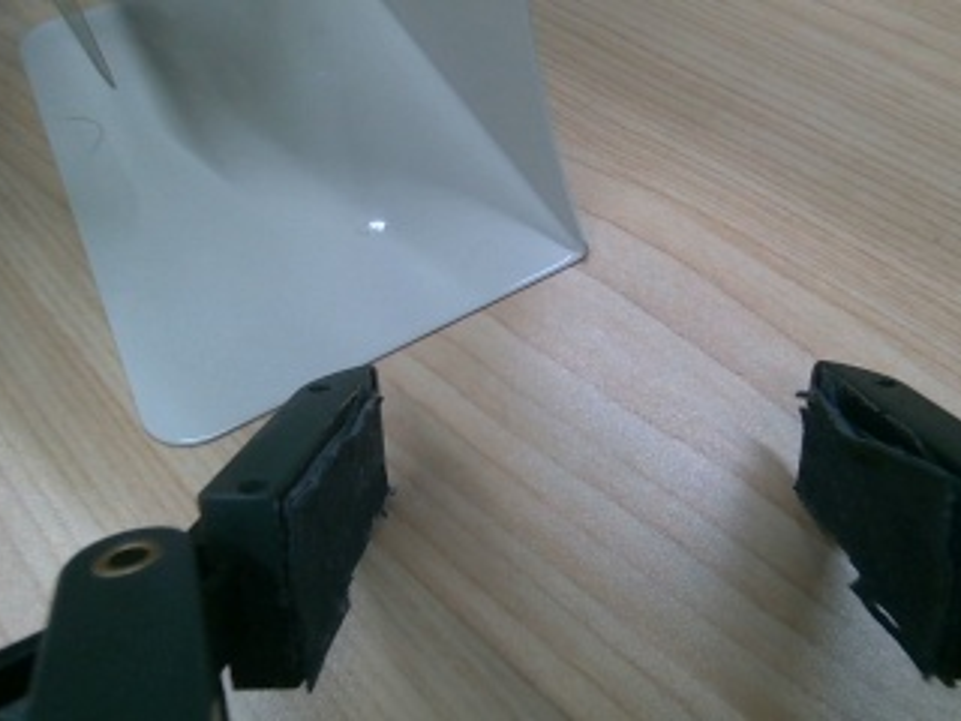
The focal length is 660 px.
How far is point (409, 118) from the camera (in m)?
0.149
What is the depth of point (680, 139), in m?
0.146
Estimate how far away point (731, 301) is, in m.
0.124
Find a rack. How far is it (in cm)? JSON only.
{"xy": [310, 226], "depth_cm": 13.3}
